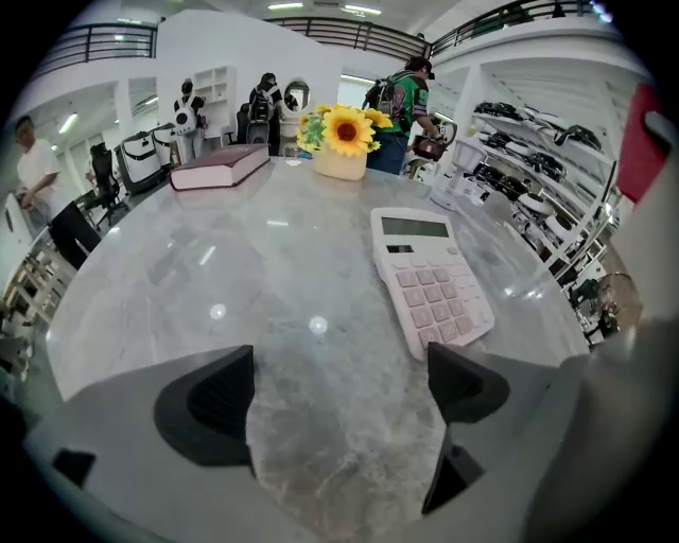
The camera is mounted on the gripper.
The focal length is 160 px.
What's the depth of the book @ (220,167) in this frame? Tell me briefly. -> The book @ (220,167) is at a depth of 20.4 centimeters.
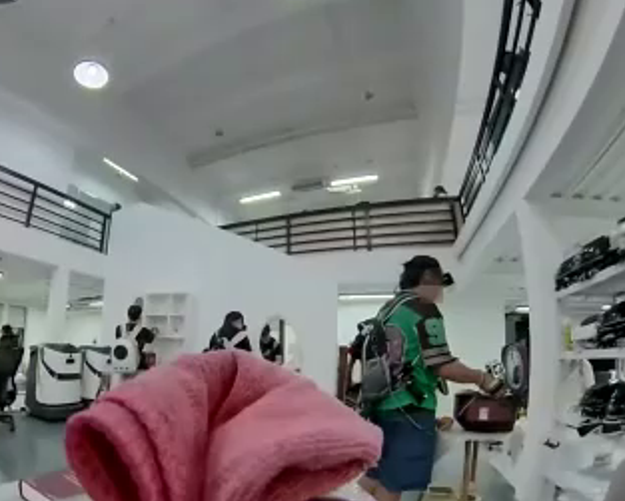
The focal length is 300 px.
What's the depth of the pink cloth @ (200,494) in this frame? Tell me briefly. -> The pink cloth @ (200,494) is at a depth of 5.5 centimeters.
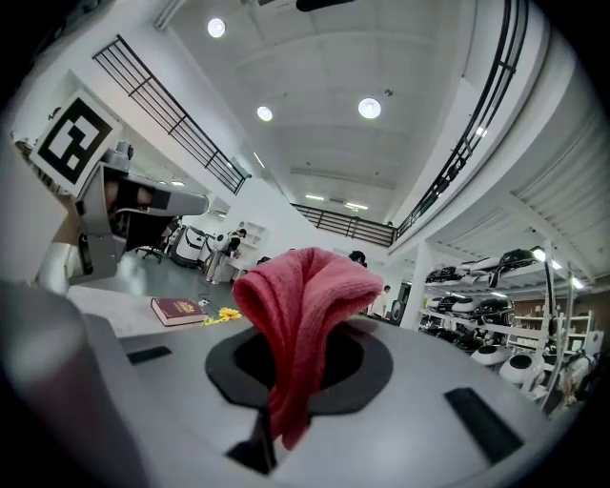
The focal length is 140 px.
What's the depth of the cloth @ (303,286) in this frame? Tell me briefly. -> The cloth @ (303,286) is at a depth of 9.0 centimeters.
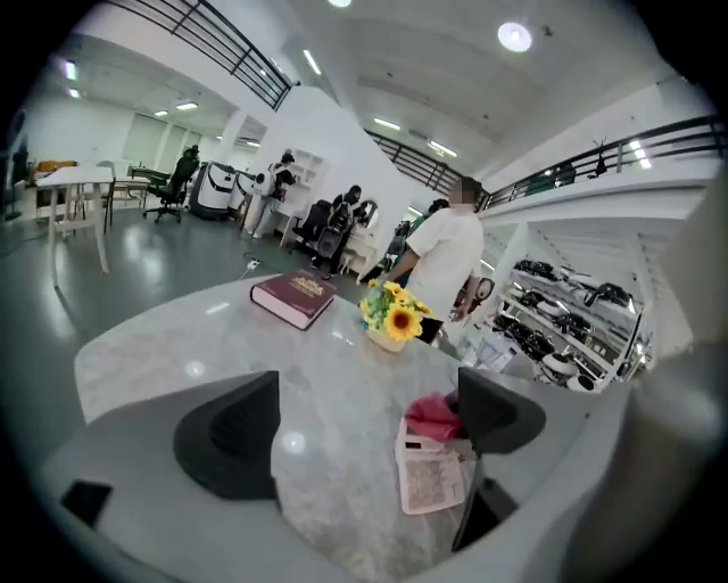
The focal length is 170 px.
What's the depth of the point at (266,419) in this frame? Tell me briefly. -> The point at (266,419) is at a depth of 7.7 centimeters.
